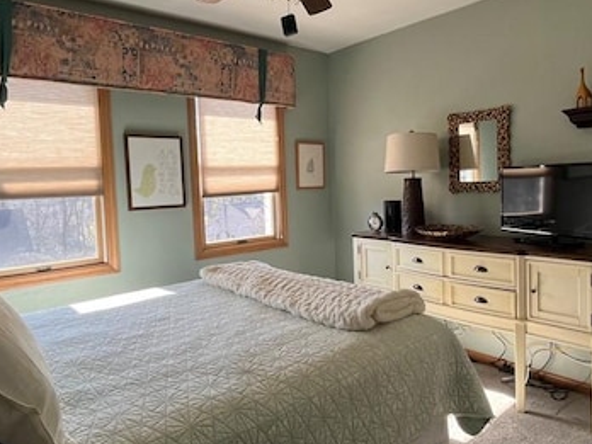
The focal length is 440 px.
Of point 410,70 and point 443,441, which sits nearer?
point 443,441

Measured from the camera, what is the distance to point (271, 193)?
3.94m

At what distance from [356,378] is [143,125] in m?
2.45

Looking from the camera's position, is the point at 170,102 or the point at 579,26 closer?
the point at 579,26

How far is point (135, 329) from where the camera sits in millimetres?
1856

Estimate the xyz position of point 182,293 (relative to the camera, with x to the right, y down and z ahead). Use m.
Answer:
(-0.61, 0.38, 2.40)

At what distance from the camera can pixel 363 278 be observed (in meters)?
3.34

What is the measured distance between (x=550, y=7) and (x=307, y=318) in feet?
8.14

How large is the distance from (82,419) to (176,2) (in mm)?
2693

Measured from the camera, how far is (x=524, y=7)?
2.81 metres

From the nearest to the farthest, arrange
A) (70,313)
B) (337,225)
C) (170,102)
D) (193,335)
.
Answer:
1. (193,335)
2. (70,313)
3. (170,102)
4. (337,225)

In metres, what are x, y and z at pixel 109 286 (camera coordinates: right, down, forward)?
(-1.29, 0.44, 3.06)

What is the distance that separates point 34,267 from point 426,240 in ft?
8.34

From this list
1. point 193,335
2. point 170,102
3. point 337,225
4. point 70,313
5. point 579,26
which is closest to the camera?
point 193,335

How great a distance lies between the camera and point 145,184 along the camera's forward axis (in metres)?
3.18

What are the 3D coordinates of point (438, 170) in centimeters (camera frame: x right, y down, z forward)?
(110, -40, 338)

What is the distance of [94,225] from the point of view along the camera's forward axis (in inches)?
121

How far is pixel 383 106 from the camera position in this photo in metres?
3.74

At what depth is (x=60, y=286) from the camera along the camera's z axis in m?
2.88

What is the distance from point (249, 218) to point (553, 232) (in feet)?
7.67

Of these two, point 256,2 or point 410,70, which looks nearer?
point 256,2

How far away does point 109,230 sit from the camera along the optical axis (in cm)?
307

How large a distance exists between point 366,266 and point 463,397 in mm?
1520
